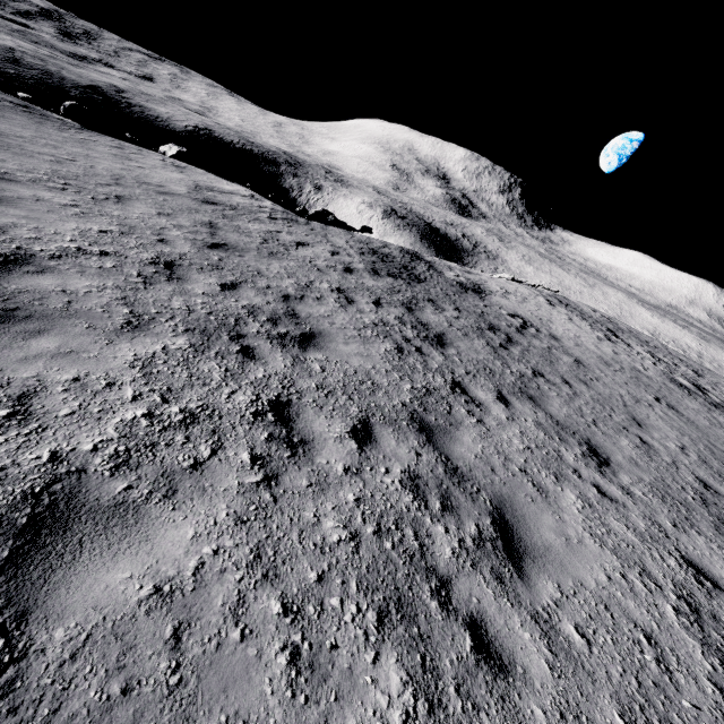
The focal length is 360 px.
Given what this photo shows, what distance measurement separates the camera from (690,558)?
16.2 ft

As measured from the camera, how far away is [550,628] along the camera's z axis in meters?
3.06

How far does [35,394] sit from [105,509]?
4.56 feet

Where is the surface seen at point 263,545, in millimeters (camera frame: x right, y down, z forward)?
(-727, 1350, 2658)

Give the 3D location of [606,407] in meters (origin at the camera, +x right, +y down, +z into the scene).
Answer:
(6.58, 1.23, 9.72)

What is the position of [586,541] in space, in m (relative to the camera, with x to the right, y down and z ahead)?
(2.74, 2.19, 4.41)

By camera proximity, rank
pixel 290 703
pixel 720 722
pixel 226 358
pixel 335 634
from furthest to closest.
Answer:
pixel 226 358 → pixel 720 722 → pixel 335 634 → pixel 290 703

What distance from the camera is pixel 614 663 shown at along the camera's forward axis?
301cm

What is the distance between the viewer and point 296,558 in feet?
8.82

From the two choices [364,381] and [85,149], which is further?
[85,149]

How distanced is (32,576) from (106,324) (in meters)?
3.12

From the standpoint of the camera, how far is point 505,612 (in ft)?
9.91

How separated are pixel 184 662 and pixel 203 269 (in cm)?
642

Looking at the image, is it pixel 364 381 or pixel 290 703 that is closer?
pixel 290 703

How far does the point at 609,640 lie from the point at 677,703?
53cm

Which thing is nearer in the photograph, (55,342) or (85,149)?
(55,342)

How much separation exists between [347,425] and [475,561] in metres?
1.96

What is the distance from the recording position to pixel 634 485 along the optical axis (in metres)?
6.28

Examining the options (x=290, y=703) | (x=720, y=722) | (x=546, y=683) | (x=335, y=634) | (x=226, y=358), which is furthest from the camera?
(x=226, y=358)

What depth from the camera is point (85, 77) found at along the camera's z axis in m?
79.2

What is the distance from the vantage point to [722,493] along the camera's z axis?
7.57m

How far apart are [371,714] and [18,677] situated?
175cm

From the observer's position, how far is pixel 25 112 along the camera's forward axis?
42.4 ft
